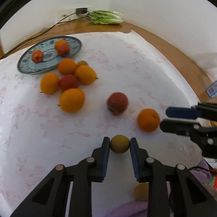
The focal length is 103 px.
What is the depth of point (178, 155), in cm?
15.2
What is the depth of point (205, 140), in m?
0.075
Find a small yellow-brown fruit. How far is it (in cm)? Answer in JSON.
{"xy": [120, 144], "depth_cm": 11.2}
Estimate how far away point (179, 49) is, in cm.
47.7
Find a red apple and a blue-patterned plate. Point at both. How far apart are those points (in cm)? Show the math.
Red apple: at (117, 103), depth ≈ 13.7 cm
Blue-patterned plate: at (76, 43), depth ≈ 20.6 cm
Difference across the image ≈ 20.3 cm
Depth difference = 20.6 - 13.7 = 6.9 cm
Straight-line distance = √(difference across the image² + depth difference²) = √(20.3² + 6.9²) = 21.4 cm
